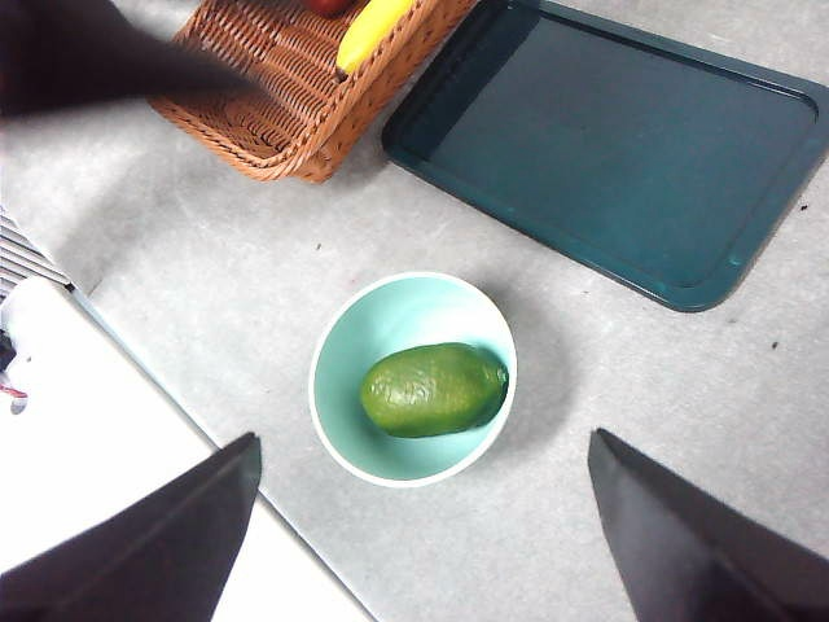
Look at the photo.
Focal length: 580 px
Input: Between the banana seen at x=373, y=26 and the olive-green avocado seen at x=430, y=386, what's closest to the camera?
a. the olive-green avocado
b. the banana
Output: a
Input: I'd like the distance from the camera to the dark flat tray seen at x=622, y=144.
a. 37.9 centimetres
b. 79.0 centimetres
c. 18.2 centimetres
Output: a
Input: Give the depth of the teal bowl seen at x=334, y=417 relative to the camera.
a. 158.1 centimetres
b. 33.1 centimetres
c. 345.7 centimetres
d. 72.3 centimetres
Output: b
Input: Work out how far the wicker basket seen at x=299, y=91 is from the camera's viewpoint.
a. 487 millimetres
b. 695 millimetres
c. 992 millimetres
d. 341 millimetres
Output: a
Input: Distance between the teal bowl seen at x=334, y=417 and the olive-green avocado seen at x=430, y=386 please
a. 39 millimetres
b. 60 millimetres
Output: b
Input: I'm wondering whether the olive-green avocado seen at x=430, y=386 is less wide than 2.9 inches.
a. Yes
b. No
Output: a
